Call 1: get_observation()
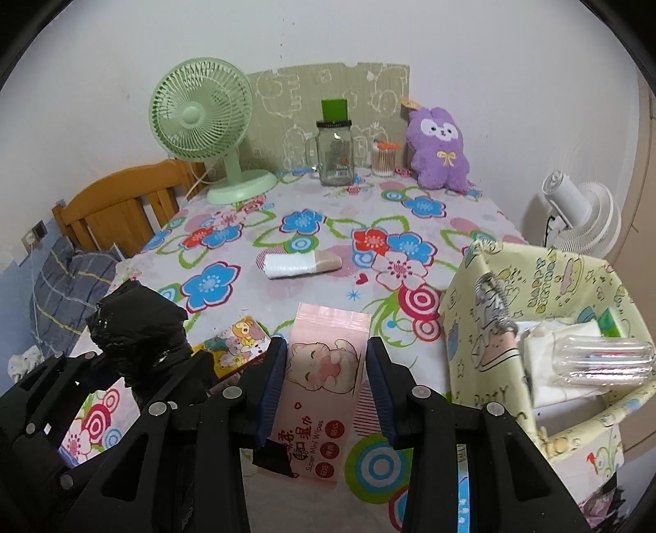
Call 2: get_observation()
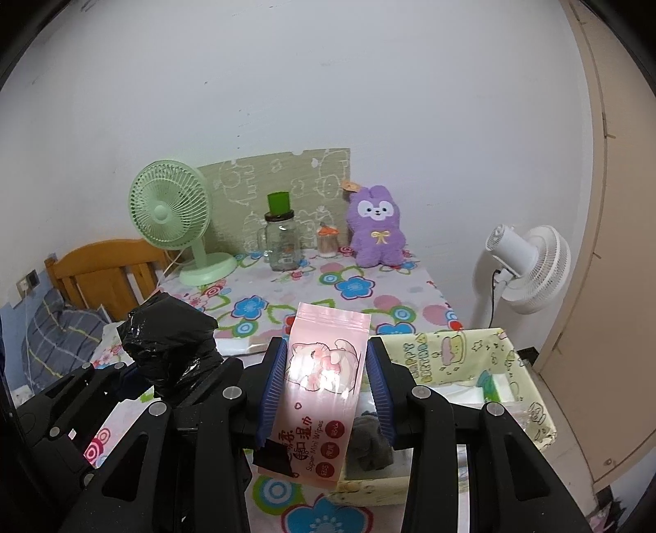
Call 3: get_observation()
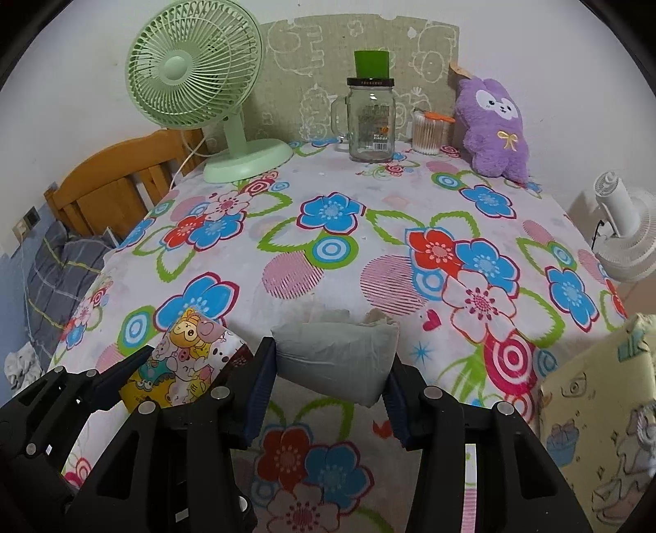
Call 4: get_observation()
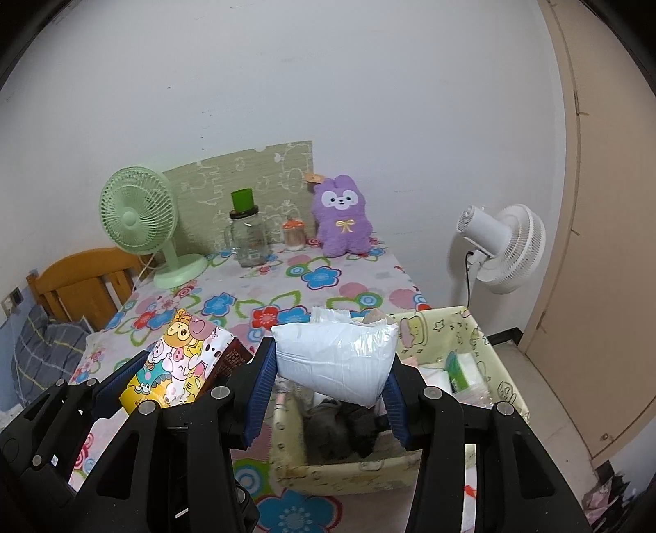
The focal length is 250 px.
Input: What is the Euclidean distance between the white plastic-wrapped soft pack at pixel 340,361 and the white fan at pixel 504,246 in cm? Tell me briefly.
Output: Best guess: 71.6 cm.
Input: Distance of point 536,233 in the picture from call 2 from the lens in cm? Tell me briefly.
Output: Roughly 56.8 cm.
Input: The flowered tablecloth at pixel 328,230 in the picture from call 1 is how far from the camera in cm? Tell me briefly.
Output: Maybe 37.6 cm.
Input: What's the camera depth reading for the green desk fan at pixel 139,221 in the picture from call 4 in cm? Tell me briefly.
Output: Maybe 42.9 cm.
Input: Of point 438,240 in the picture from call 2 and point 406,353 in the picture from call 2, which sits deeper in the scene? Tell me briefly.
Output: Point 438,240 in the picture from call 2, by depth.
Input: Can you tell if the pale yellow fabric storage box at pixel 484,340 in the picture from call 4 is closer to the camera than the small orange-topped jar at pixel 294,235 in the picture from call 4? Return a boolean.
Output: True
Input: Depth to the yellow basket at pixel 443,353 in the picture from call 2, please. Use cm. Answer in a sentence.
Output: That's 25.0 cm.
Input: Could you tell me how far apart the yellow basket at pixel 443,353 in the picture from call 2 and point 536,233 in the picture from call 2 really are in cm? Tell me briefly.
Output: Approximately 65.0 cm.
